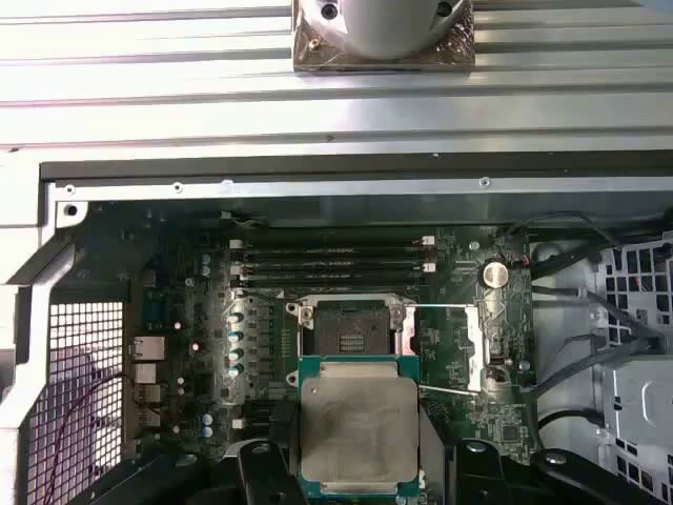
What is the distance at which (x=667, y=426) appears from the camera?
240 mm

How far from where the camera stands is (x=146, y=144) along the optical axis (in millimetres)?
368

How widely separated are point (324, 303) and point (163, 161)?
0.176 metres

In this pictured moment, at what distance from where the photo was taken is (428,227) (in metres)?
0.332

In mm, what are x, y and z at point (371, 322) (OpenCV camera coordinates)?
(29, 51, 326)

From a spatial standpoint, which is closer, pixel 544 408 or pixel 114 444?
pixel 114 444

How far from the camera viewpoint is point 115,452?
11.10 inches

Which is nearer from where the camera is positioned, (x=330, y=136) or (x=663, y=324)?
(x=663, y=324)

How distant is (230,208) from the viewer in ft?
0.927

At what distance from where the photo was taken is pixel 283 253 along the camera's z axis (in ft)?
1.093

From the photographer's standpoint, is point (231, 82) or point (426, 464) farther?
point (231, 82)

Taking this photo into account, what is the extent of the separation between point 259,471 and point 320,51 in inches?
13.82

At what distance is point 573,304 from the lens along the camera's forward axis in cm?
34.1

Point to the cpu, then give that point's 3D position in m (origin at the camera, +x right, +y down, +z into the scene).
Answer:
(358, 429), at (0.009, 0.064, 0.155)

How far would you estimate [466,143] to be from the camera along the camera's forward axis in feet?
1.174

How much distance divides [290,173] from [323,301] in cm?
15.9

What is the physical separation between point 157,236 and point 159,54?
7.50 inches

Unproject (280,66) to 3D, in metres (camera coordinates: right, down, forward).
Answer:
(-0.048, -0.171, 0.373)
